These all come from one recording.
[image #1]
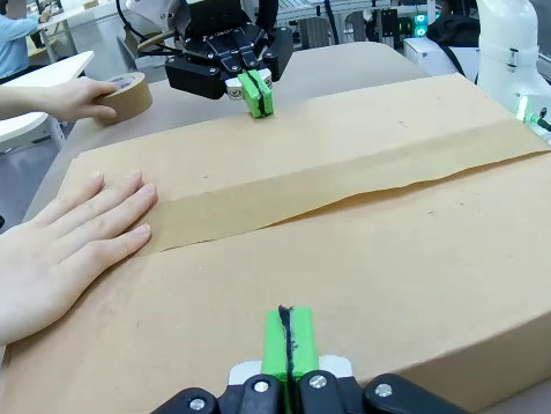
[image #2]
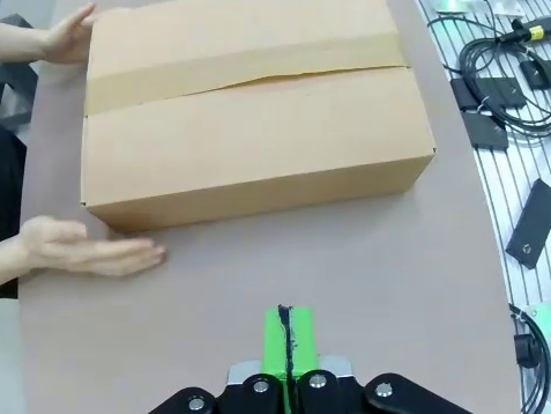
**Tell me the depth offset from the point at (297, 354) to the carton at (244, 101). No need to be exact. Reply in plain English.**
Subtracting the depth of the point at (297, 354) from that of the carton at (244, 101) gives 28 centimeters.

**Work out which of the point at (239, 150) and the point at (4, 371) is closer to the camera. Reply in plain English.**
When the point at (239, 150) and the point at (4, 371) are compared by distance to the camera, the closer is the point at (239, 150).

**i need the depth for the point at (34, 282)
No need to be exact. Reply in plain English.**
The point at (34, 282) lies at roughly 45 centimeters from the camera.

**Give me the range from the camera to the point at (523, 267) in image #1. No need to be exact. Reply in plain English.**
Along the camera's viewing axis, the point at (523, 267) in image #1 is 17 centimeters out.

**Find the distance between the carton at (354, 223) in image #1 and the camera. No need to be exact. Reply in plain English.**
The carton at (354, 223) in image #1 appears at a camera distance of 22 centimeters.

